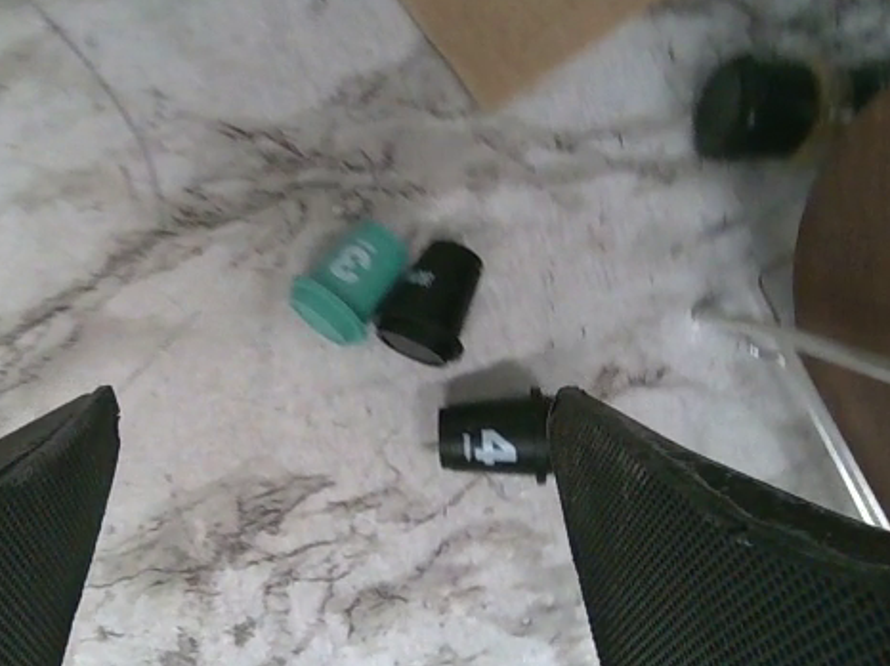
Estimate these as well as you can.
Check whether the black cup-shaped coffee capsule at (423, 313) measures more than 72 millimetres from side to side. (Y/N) N
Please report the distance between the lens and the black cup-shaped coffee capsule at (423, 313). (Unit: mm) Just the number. 276
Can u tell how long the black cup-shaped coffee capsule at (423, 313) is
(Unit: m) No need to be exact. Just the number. 0.05
